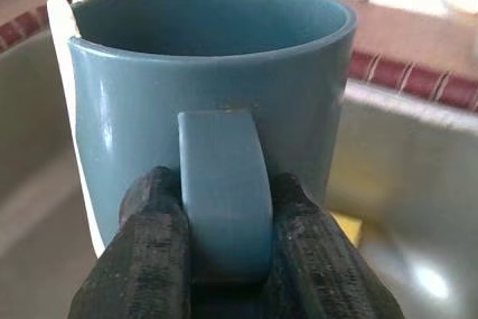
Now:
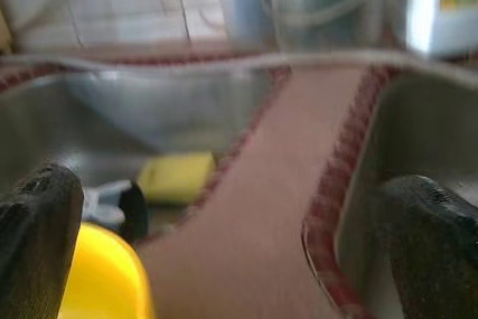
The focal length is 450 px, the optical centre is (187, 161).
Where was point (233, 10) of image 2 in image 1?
out of view
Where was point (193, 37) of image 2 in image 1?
[374, 1]
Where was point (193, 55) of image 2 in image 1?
[382, 58]
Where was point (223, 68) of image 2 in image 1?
[455, 125]
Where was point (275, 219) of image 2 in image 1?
out of view
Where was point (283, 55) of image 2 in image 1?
out of view
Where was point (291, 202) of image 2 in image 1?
out of view
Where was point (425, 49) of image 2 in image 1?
out of view
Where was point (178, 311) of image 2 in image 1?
out of view
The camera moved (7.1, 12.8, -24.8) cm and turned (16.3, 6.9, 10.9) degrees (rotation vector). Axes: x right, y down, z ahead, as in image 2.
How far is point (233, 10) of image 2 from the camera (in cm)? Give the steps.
In image 1: out of view, so can't triangulate
Estimated depth ≈ 48.8 cm
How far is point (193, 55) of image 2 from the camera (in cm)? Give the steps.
In image 1: (382, 58)
Lens distortion: small
Without the rotation = (382, 58) rotated by (-16.3, -6.9, -10.9) degrees = (306, 161)
Shift in x = 306 - 193 = 113 px
Pixels from centre = 306 - 187 = 119 px
Depth = (focal length × move right - pixels from centre × move ahead) / shift = (450 × 7.1 - 119 × (-24.8)) / 113 = (3195 - (-2951.2)) / 113 = 6146.2 / 113 = 54.4 cm
